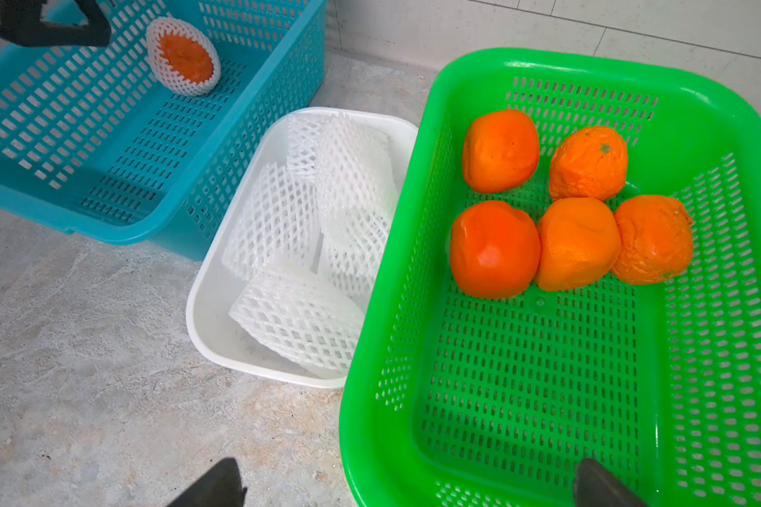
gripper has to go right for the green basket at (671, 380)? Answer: yes
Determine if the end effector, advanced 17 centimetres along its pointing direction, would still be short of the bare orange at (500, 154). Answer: yes
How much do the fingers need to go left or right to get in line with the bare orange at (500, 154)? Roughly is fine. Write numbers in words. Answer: right by nine centimetres
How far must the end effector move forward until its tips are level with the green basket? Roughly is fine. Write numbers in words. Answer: fifteen centimetres
